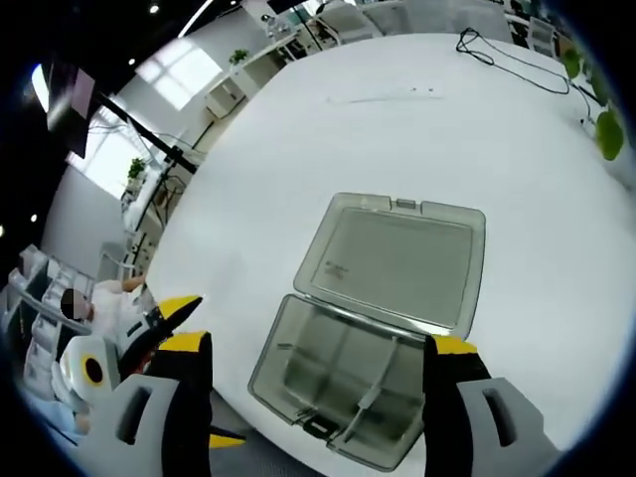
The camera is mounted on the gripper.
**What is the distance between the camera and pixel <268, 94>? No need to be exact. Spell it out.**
sixty-three centimetres

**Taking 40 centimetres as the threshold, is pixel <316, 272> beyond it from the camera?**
no

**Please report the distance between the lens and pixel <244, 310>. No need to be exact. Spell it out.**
twenty-seven centimetres

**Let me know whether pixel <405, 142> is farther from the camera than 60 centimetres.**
no

